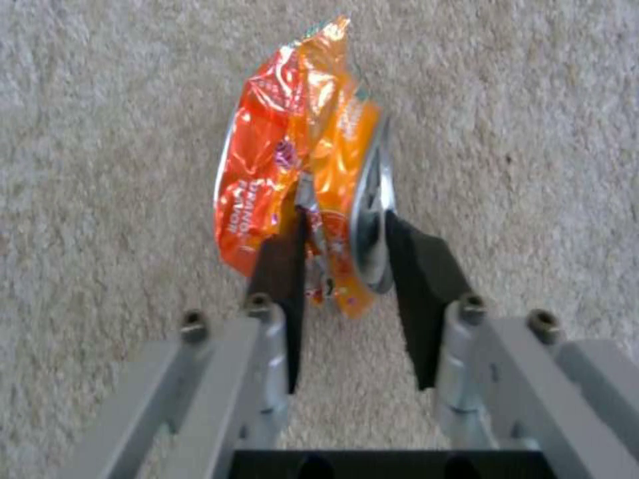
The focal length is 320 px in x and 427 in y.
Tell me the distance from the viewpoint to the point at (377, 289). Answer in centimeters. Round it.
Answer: 15
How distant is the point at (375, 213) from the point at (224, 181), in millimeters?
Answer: 62
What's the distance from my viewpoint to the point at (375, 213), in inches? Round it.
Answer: 5
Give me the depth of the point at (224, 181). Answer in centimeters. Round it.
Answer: 13
